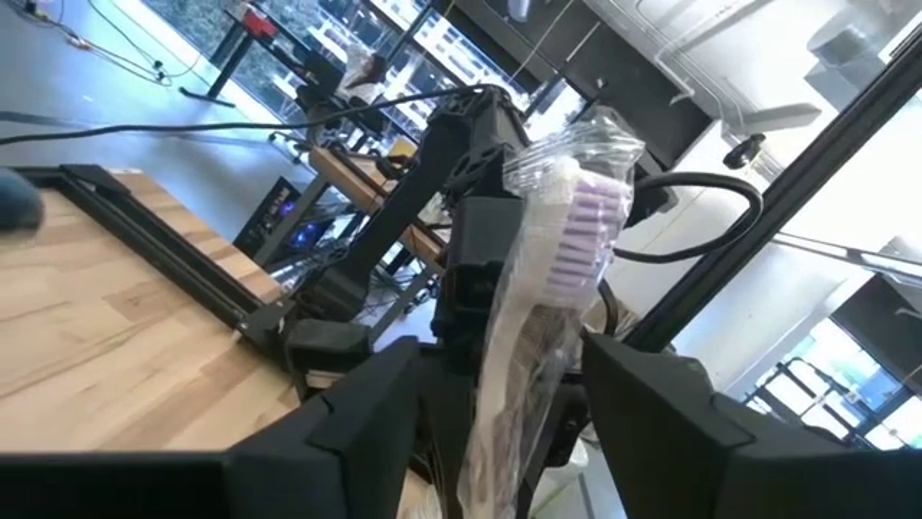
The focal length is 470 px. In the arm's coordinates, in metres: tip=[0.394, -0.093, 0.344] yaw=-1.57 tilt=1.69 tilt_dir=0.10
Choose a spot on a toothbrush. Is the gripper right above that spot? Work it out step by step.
Toothbrush: at (578, 208)
Going straight down, the gripper lands at: (501, 350)
Error right in the image ≈ -0.014 m (as if seen from straight overhead; perspective puts the point's pixel right of the landing spot)
Error up in the image ≈ -0.017 m (as if seen from straight overhead; perspective puts the point's pixel above the landing spot)
Image right, in the arm's axes = (cos(yaw), sin(yaw)) = (cos(-1.57), sin(-1.57)) = (0.001, -1.000)
Image up, in the arm's axes = (-sin(yaw), cos(yaw)) = (1.000, 0.001)
Move = error right × image right + error up × image up = -0.014 × (0.001, -1.000) + (-0.017) × (1.000, 0.001) = (-0.017, 0.014) m
Target = tip + move = (0.394, -0.093) + (-0.017, 0.014) = (0.377, -0.079) m
Distance to move = √((-0.017)² + 0.014²) = 0.022 m
Lined up (within 0.02 m)? 0.022 ≥ 0.02, so no
